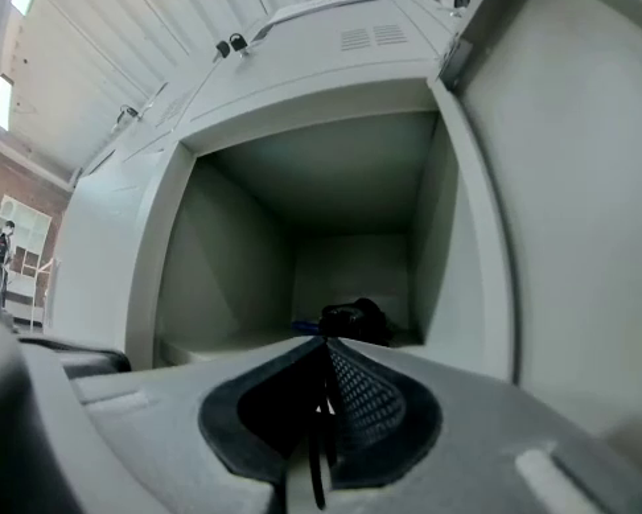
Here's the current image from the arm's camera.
Input: Checking: how far is the spot at (470, 330) from my camera right now?
Output: 121 mm
Input: How far does the spot at (284, 295) lie from the point of view of this shot?
Output: 479 mm
Input: Work out how far the spot at (344, 184) is from the camera's viewpoint.
Output: 293 mm
Input: How far apart, point to point, are the spot at (280, 161) and the spot at (284, 295)?
Output: 320 mm
